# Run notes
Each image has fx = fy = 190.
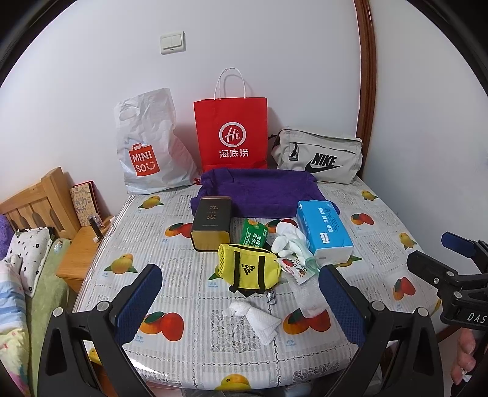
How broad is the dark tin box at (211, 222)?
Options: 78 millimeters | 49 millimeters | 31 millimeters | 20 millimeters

78 millimeters

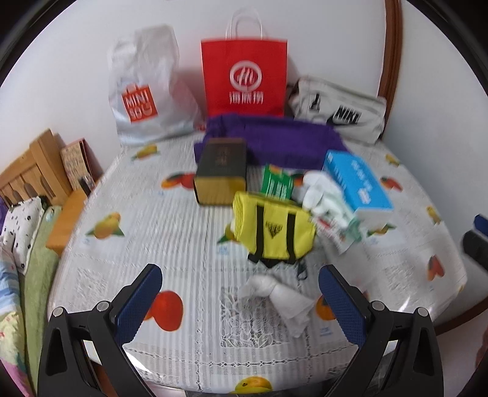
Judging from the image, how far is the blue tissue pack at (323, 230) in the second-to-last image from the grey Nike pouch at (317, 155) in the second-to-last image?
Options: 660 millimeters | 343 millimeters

343 millimeters

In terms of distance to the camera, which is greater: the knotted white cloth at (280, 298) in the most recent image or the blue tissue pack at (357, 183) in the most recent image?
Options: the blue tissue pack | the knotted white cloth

the blue tissue pack

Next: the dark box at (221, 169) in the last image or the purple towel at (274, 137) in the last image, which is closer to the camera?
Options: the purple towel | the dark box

the dark box

